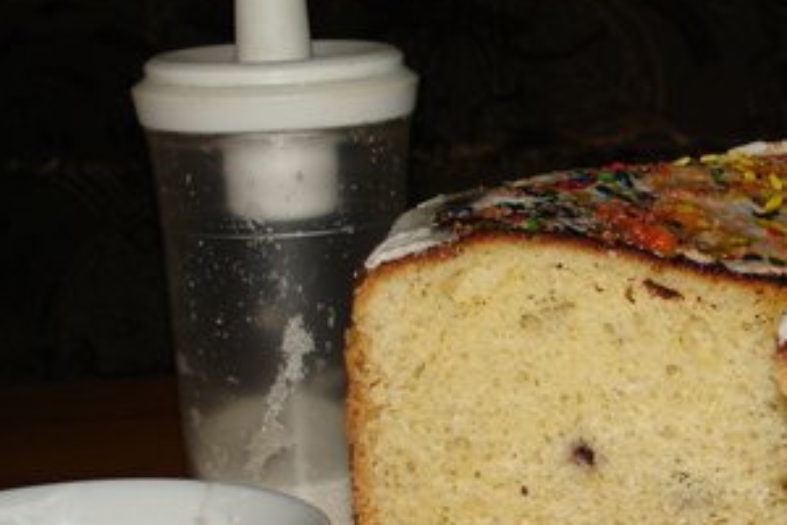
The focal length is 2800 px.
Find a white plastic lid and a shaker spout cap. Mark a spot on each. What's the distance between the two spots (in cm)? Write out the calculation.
White plastic lid: pixel (274, 66), depth ~ 77.3 cm
Shaker spout cap: pixel (271, 6), depth ~ 78.5 cm
Offset across the image ~ 1.8 cm
Depth offset = 78.5 - 77.3 = 1.2 cm
Total distance = sqrt(offset across the image**2 + depth offset**2) = sqrt(1.8**2 + 1.2**2) = 2.2 cm
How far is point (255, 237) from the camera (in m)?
0.794
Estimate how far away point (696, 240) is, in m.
0.722
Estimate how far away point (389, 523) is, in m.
0.757
